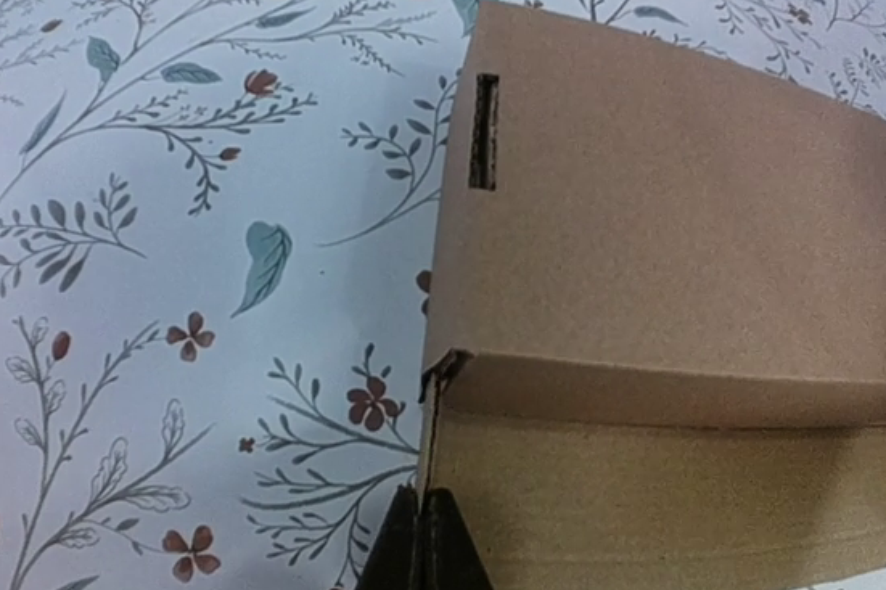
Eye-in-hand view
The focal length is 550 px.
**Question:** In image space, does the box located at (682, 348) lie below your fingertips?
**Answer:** No.

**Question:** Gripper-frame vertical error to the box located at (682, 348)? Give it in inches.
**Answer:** The gripper should go 1.2 in up.

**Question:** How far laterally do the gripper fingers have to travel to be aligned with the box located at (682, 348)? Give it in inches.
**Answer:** Maybe 1.8 in right.

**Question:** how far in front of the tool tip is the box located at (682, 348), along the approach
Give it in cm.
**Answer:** Approximately 1.1 cm.

